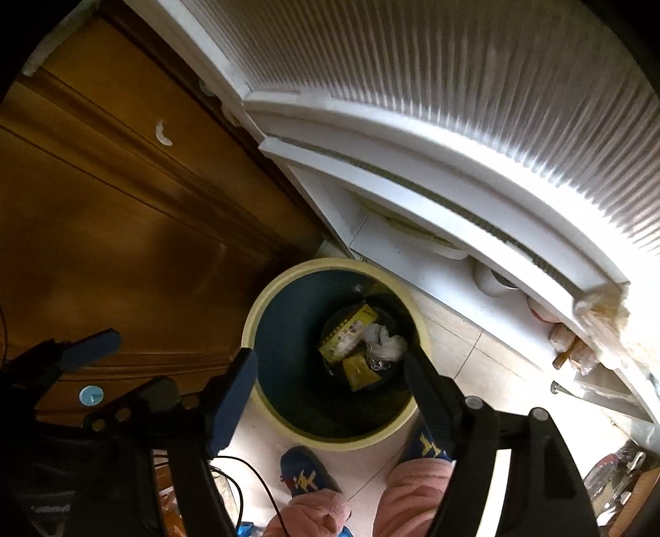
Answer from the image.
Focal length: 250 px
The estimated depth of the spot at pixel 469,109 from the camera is 7 centimeters.
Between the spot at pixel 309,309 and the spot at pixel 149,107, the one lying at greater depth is the spot at pixel 309,309.
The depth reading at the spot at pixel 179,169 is 18 centimeters.
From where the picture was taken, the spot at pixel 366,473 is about 46 centimeters away.
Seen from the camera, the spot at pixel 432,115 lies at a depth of 8 centimeters.
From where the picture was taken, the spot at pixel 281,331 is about 39 centimeters away.
